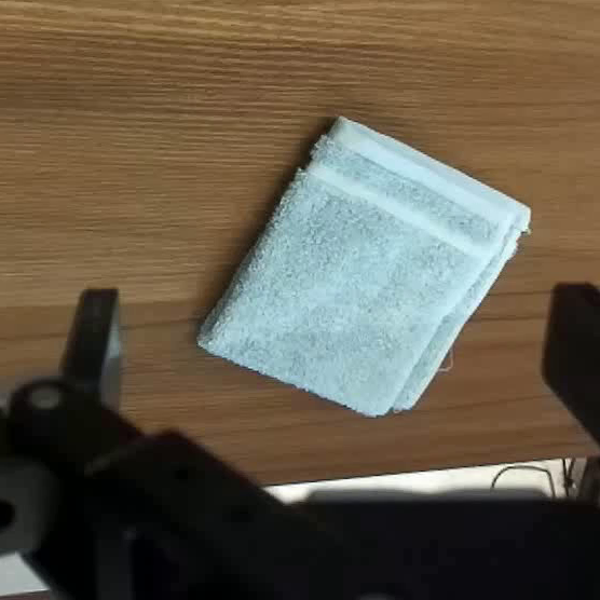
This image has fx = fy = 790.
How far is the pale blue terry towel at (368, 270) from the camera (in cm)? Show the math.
True size ≈ 18.5 cm
Endpoints: (297, 386), (436, 162)
Size in the image = sqrt((436 - 297)^2 + (386 - 162)^2) = 264 px
Depth = focal length * true size / size in the image = 790 * 18.5 / 264 = 55.4 cm
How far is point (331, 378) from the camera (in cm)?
56.8
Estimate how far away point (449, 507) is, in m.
0.09
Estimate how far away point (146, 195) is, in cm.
49.0
